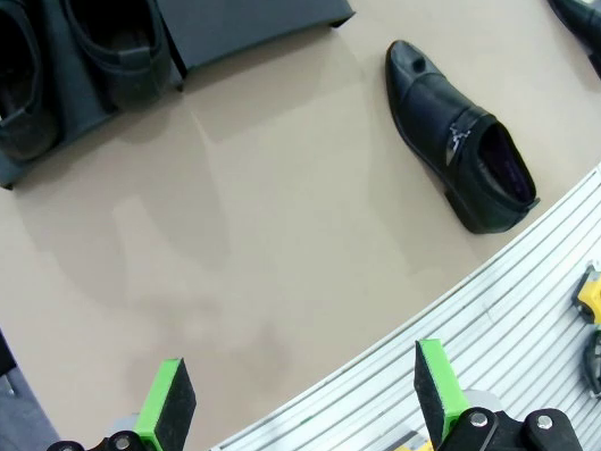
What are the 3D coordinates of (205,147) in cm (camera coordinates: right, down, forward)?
(-10.4, -8.6, 43.9)

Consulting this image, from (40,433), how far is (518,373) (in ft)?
4.575

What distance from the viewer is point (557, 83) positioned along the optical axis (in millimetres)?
602

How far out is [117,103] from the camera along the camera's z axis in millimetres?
323

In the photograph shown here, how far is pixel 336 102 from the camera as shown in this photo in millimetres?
486

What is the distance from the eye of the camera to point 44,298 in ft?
1.218

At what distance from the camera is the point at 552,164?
55.9cm

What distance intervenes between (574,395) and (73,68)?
3.189ft

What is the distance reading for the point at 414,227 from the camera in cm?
47.9

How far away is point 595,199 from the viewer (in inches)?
29.56

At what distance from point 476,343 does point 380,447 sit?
9.09 inches

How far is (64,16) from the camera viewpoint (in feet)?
1.106

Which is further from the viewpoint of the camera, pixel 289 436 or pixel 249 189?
pixel 289 436

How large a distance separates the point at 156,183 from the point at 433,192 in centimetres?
32.6

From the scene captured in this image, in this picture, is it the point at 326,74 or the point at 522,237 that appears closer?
the point at 326,74

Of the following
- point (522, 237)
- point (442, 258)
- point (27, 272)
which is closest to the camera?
point (27, 272)

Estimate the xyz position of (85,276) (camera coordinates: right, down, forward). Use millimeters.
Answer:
(-223, 51, 386)

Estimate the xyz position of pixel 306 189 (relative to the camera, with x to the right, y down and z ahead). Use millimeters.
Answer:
(6, -40, 457)

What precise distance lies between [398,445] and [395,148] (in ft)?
1.441

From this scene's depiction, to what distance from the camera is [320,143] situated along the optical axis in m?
0.471

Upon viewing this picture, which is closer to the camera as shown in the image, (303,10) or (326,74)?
(303,10)

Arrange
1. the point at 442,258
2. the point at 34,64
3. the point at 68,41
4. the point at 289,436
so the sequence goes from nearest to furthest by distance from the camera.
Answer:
the point at 34,64 → the point at 68,41 → the point at 442,258 → the point at 289,436

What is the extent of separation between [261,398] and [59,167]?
13.11 inches
